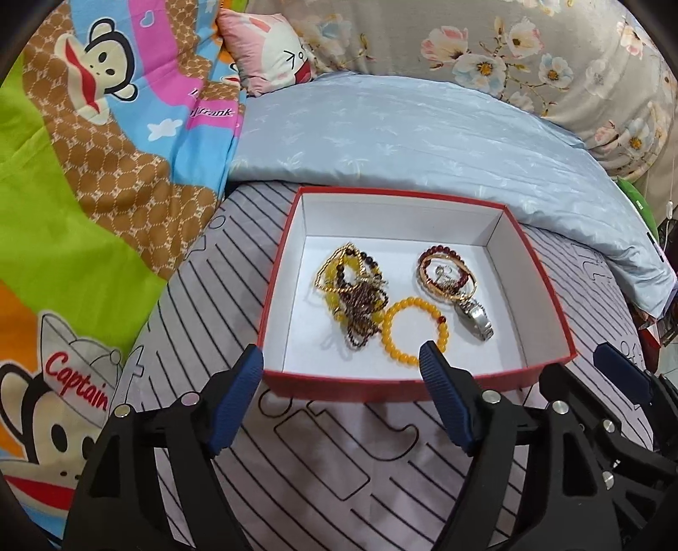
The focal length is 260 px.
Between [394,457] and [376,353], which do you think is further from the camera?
[376,353]

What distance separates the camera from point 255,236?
0.29m

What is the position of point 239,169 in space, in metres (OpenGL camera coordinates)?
(-0.145, 0.155, -0.339)

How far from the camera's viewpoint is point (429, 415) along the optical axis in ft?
0.56

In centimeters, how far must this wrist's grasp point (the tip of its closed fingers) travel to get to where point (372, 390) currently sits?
3.9

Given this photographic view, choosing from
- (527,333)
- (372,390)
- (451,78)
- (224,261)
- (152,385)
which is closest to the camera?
(372,390)

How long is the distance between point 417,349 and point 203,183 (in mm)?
341

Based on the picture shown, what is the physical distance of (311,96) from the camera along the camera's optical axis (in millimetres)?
585

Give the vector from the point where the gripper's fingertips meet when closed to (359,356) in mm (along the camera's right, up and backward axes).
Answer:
(17, -30, -72)

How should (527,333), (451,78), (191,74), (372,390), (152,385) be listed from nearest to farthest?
(372,390) → (152,385) → (527,333) → (191,74) → (451,78)

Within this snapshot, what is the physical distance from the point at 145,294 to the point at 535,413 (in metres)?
0.34

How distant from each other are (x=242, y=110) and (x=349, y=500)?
0.68m

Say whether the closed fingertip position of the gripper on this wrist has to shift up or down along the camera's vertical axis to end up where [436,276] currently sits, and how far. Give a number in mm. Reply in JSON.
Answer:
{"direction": "up", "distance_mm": 35}

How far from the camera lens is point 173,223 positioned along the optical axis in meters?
0.31

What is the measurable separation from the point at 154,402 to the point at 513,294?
0.36 meters

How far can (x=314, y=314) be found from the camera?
227mm

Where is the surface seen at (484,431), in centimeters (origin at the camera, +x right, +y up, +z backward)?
(4.3, -4.7, -5.9)

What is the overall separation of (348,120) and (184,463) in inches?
21.17

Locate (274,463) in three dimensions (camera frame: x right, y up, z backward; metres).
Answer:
(-0.046, -0.134, -0.147)

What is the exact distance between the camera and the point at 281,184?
1.175 feet

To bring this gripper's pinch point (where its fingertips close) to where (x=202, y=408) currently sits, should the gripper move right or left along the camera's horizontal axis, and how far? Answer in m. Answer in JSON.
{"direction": "left", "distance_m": 0.043}

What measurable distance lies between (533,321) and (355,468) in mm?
196

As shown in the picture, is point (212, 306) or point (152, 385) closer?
point (152, 385)

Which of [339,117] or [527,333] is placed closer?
[527,333]

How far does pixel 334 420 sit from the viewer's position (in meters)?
0.17

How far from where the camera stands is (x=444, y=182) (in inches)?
12.37

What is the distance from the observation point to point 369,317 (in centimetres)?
22.1
